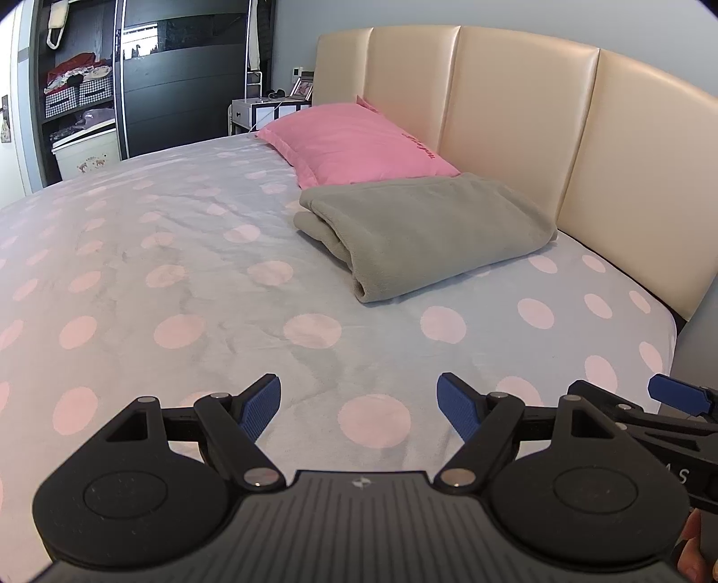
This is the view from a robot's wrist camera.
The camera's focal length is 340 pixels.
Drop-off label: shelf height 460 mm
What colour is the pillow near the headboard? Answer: The pillow is pink.
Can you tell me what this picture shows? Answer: A robot gripper is held over a bed with a spotted sheet, a pillow and a folded cloth, with a padded headboard and a wardrobe behind.
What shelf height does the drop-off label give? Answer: 460 mm
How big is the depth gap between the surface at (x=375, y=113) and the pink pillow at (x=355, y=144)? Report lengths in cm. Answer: 25 cm.
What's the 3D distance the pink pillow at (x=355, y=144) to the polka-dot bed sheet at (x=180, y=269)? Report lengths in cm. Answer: 59 cm.
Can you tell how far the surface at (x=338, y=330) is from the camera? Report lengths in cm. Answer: 44 cm.
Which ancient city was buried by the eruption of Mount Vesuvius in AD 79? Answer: Pompeii was buried by that eruption.
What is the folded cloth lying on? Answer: The bed
